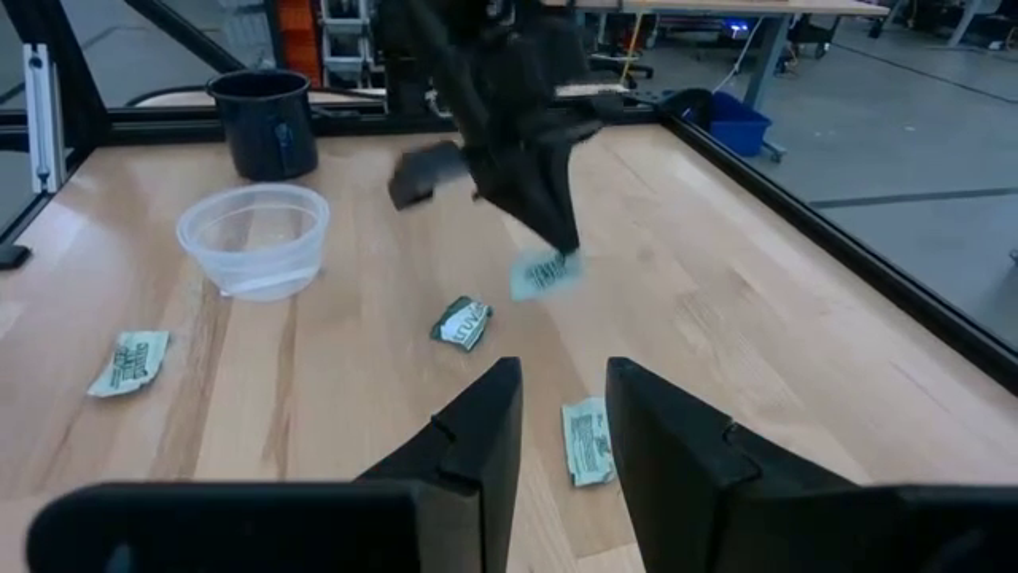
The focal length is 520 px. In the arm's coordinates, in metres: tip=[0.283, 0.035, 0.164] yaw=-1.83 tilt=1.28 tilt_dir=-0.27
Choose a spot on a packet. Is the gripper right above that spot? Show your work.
Packet: at (587, 441)
Spot straight below the gripper: below the picture
Offset right in the picture ≈ 0.039 m
Offset up in the picture ≈ 0.115 m
Picture right, in the arm's axes = (cos(yaw), sin(yaw)) = (cos(-1.83), sin(-1.83)) = (-0.256, -0.967)
Picture up, in the arm's axes = (-sin(yaw), cos(yaw)) = (0.967, -0.256)
Move = offset right × picture right + offset up × picture up = 0.039 × (-0.256, -0.967) + 0.115 × (0.967, -0.256) = (0.101, -0.067) m
Goal = tip + move = (0.283, 0.035) + (0.101, -0.067) = (0.384, -0.032) m
Length of the move = √(0.101² + (-0.067)²) = 0.121 m
Lined up (within 0.02 m)? 0.121 ≥ 0.02, so no
